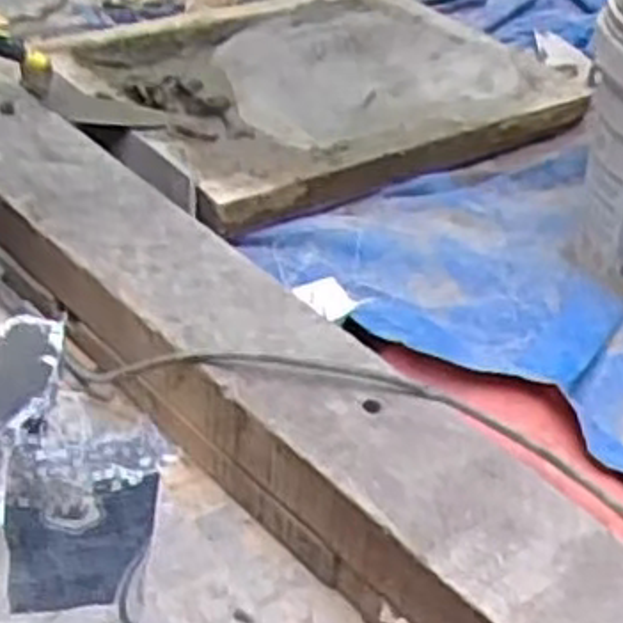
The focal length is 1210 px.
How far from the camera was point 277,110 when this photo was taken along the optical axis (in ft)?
5.303

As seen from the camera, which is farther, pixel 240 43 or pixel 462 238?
pixel 240 43

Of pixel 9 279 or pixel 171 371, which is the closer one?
pixel 171 371

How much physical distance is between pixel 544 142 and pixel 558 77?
18.8 centimetres

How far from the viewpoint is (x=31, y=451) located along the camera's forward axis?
49.0 centimetres

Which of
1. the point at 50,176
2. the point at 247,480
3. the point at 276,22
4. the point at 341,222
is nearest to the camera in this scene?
the point at 247,480

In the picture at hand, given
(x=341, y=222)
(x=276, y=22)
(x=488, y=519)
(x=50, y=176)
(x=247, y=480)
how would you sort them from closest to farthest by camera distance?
(x=488, y=519), (x=247, y=480), (x=50, y=176), (x=341, y=222), (x=276, y=22)

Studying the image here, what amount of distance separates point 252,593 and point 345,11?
1.109m

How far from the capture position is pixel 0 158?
1.304m

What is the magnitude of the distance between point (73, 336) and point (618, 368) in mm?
566

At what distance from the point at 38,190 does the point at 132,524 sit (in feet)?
2.629

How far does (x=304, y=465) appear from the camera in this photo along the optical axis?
983mm

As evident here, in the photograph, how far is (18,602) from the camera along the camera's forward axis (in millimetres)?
522

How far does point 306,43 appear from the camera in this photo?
5.760 feet

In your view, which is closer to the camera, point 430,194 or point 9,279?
point 9,279

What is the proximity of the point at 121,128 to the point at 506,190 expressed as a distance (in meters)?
0.500

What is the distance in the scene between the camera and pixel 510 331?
1310mm

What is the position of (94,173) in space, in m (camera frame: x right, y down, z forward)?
(-0.230, -0.148, 1.304)

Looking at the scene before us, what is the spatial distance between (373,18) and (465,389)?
94.1 centimetres

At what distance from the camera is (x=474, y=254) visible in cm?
142.7

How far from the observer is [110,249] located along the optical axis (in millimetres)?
1195

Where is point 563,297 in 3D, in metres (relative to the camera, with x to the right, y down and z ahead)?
(0.288, -0.016, 1.374)

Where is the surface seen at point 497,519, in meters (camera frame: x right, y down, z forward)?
(0.144, 0.160, 0.941)
